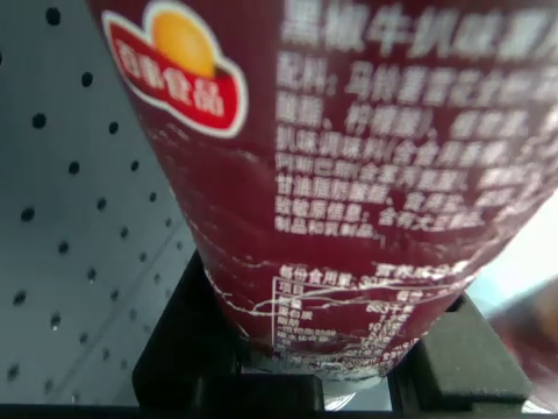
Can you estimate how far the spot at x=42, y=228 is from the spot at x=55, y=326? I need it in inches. 2.0 in
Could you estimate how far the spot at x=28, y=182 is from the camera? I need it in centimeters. 13.5 cm
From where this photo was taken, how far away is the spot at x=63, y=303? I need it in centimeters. 16.8 cm
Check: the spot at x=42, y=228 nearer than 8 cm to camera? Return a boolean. False
